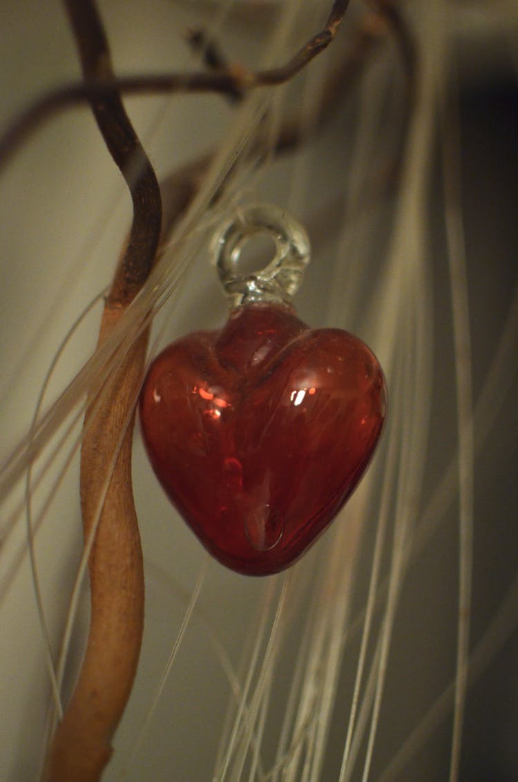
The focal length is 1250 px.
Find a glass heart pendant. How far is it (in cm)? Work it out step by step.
Position in the image: (262, 411)
Edge pixels: (255, 574), (271, 208)
Apparent size = √((271 - 255)² + (574 - 208)²) = 366 px
True size ≈ 5.7 cm
Distance from the camera = focal length × true size / apparent size = 1250 × 5.7 / 366 = 19.5 cm
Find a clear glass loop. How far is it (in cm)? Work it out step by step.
Position in the image: (275, 269)
Edge pixels: (255, 301), (269, 204)
Apparent size = √((269 - 255)² + (301 - 204)²) = 98 px
True size ≈ 1.7 cm
Distance from the camera = focal length × true size / apparent size = 1250 × 1.7 / 98 = 21.7 cm
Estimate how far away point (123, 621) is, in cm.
18.5
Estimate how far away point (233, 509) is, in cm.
19.5
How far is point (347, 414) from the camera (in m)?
0.19
